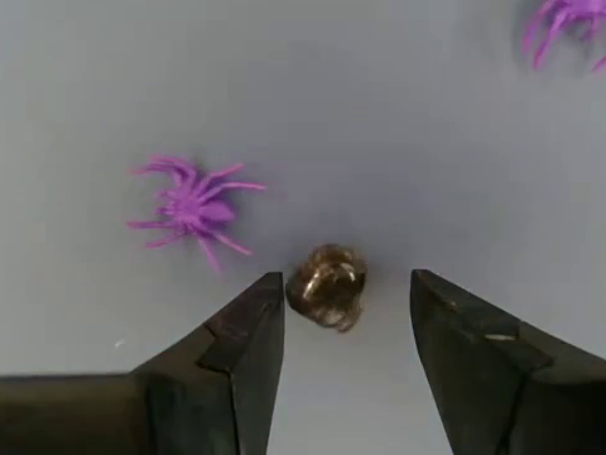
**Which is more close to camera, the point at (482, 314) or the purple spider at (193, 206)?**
The point at (482, 314)

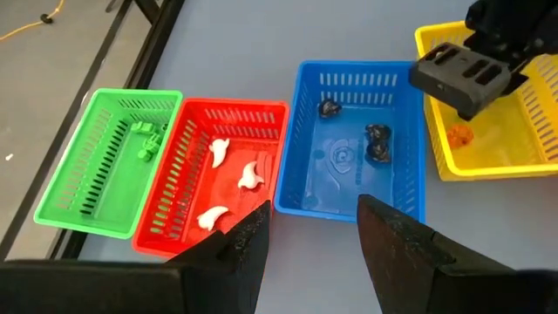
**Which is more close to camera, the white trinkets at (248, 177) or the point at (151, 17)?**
The white trinkets at (248, 177)

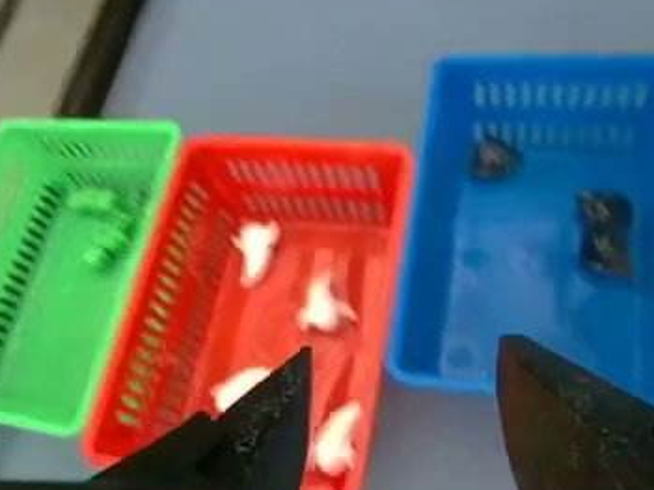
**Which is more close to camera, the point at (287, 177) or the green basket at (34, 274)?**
The point at (287, 177)

